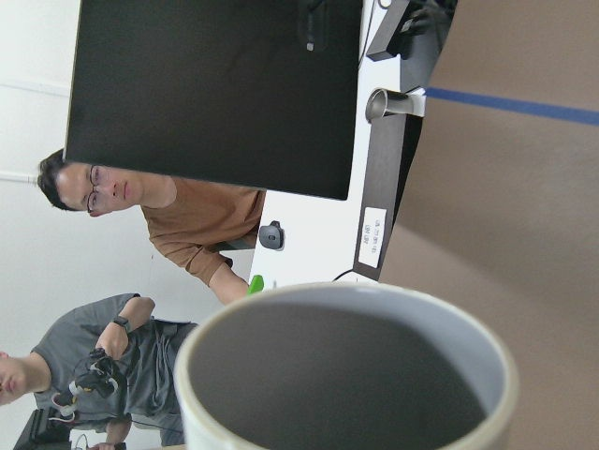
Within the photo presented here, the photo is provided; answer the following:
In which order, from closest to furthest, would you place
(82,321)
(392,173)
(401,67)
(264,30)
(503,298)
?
(503,298) → (264,30) → (392,173) → (401,67) → (82,321)

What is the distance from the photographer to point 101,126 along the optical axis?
40.2 cm

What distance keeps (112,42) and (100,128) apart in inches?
3.28

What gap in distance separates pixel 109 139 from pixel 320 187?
0.236m

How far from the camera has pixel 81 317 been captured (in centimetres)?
164.8

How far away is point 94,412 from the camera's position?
1601mm

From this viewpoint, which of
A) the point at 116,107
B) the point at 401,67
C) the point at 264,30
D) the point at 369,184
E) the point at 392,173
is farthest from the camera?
the point at 401,67

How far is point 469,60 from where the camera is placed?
1.372ft

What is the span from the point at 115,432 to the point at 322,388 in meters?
1.778

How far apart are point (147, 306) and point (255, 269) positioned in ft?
2.271

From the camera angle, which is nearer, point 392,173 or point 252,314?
point 252,314

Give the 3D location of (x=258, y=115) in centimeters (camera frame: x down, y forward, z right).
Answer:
(-11.9, 47.7, -4.6)

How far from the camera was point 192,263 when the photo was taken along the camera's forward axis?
53.29 inches

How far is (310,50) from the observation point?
0.512 m

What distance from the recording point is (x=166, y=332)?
1677 mm

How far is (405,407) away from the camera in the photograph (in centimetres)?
14.6

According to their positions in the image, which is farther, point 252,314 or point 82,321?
point 82,321

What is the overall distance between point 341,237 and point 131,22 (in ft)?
1.675

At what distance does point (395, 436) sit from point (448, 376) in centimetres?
3.2

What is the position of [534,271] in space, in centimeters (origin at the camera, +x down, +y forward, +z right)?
(3.8, 34.4, 18.6)

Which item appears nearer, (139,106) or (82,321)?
(139,106)

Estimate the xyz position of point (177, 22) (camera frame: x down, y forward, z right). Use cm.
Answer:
(-20.2, 43.7, -12.5)

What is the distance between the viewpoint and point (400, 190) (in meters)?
0.565
